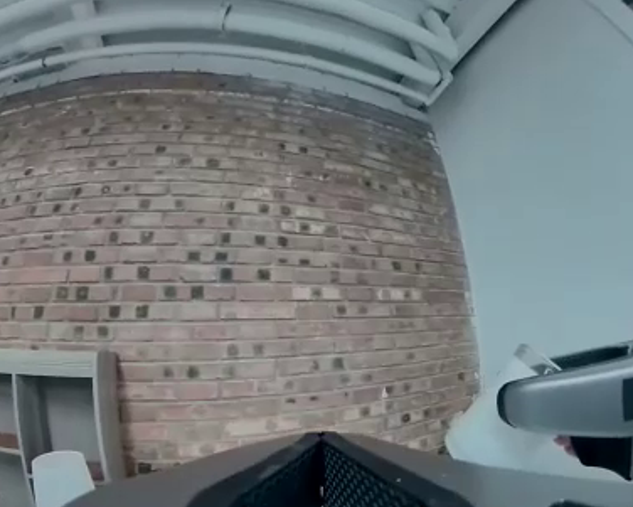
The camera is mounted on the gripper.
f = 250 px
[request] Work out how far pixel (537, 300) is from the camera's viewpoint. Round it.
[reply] Looks like 79 centimetres.
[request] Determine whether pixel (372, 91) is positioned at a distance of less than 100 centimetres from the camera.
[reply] no
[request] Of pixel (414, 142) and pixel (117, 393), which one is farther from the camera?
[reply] That's pixel (414, 142).
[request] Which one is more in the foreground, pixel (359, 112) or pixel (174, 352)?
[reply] Pixel (174, 352), by the look of it.
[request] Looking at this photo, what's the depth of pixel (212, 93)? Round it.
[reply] Approximately 100 centimetres.
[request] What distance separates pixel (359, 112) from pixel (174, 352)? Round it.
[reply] Estimated: 131 centimetres.
